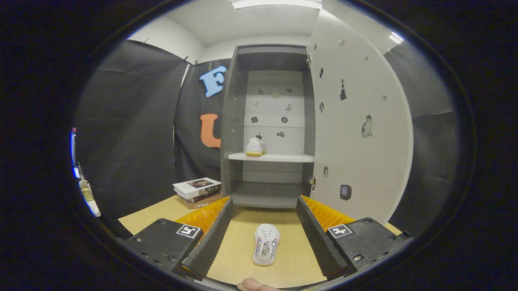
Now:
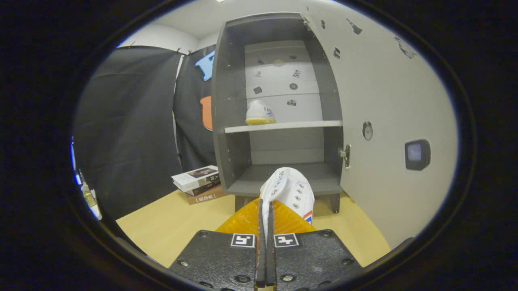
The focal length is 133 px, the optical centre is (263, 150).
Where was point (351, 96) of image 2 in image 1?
[322, 145]
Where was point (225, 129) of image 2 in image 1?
[228, 156]
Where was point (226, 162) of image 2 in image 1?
[227, 181]
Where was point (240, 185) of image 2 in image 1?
[234, 198]
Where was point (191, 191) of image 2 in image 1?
[191, 199]
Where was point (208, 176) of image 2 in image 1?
[206, 187]
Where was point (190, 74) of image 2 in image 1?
[193, 87]
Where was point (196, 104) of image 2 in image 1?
[196, 119]
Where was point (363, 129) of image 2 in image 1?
[324, 170]
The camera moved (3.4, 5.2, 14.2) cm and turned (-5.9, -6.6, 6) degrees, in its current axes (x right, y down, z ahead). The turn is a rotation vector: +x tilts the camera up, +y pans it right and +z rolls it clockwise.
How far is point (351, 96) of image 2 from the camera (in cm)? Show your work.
Same point in image 1: (322, 145)
Lens distortion: too large to triangulate
Estimated depth ≈ 21.3 cm
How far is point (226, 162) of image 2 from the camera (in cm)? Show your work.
Same point in image 1: (227, 181)
Lens distortion: too large to triangulate
Estimated depth ≈ 36.3 cm
